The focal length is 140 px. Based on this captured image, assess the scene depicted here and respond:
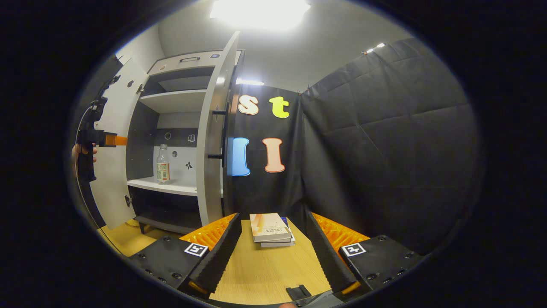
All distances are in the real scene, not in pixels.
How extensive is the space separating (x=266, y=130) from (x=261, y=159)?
0.911ft

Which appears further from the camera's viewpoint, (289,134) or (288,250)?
(289,134)

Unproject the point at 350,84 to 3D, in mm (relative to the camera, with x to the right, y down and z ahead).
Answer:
(525, -567, 704)

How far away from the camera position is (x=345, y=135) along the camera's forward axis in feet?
2.550

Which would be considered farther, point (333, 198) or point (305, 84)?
point (305, 84)

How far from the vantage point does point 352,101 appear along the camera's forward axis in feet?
2.318

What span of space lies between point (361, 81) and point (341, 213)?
3.256ft

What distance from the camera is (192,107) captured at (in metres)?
0.635

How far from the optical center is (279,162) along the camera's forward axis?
1.078m

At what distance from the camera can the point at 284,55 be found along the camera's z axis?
1301 millimetres

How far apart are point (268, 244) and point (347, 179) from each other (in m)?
0.618

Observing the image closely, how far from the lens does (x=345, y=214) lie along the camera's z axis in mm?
716

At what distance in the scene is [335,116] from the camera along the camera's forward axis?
849 mm

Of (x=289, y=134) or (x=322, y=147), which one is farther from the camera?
(x=289, y=134)

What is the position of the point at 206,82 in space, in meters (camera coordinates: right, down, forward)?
(-0.415, -0.518, 0.644)

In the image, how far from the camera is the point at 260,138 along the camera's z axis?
1.042m

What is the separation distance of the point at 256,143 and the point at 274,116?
1.142ft

